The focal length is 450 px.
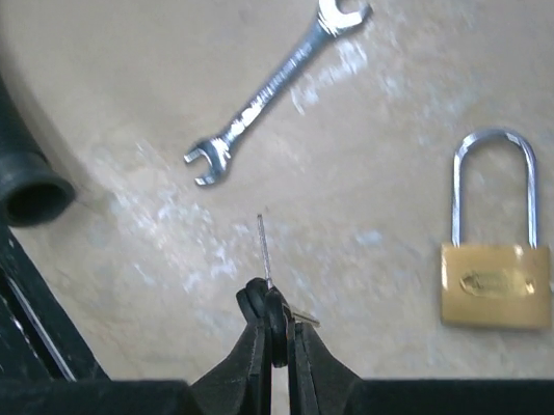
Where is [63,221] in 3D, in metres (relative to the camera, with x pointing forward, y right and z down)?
(0.363, -0.170, 0.011)

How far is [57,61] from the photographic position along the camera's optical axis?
0.391 metres

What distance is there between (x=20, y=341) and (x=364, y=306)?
27.2 cm

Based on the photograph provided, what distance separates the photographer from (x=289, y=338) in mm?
118

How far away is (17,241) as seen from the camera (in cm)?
37.8

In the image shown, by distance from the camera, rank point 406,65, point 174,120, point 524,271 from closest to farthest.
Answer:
point 524,271 < point 406,65 < point 174,120

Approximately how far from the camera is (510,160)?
26.7 cm

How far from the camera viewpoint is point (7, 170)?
329 mm

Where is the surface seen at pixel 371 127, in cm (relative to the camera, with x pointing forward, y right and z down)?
(29.7, 6.2, -5.3)

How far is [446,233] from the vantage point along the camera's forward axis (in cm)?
27.1

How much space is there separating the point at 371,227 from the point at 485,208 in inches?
2.71

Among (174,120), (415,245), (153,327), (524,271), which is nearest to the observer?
(524,271)

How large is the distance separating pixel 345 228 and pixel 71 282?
0.715ft

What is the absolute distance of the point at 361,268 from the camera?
28.4cm

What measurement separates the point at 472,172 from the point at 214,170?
0.560 feet

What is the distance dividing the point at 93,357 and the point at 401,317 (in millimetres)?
227

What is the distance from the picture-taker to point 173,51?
35.6cm

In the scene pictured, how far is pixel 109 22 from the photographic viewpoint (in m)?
0.380

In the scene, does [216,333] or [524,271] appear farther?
[216,333]

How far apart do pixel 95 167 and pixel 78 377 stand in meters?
0.161

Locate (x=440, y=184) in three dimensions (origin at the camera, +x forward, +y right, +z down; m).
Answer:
(0.277, 0.101, -0.014)

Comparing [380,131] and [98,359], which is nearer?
[380,131]

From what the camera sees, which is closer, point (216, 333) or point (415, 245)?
point (415, 245)
